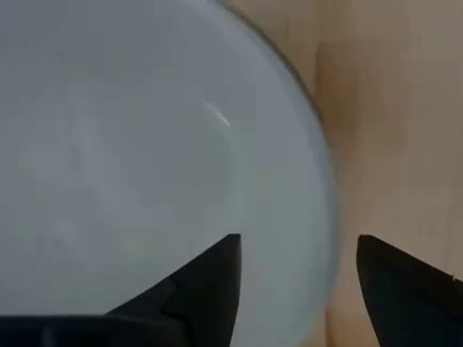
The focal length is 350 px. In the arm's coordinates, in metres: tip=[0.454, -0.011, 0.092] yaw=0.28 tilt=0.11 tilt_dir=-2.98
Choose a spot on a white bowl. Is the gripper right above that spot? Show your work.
White bowl: pixel (93, 159)
Going straight down, the gripper lands at: (311, 174)
Gap right in the image ≈ -0.128 m
Gap up in the image ≈ 0.008 m
Image right, in the arm's axes = (cos(yaw), sin(yaw)) = (cos(0.28), sin(0.28)) = (0.961, 0.276)
Image up, in the arm's axes = (-sin(yaw), cos(yaw)) = (-0.276, 0.961)
Move = gap right · image right + gap up · image up = -0.128 · (0.961, 0.276) + 0.008 · (-0.276, 0.961) = (-0.125, -0.028) m
Goal = tip + move = (0.454, -0.011) + (-0.125, -0.028) = (0.329, -0.039) m
Length of the move = √((-0.125)² + (-0.028)²) = 0.128 m
Lined up (within 0.02 m)? 0.128 ≥ 0.02, so no
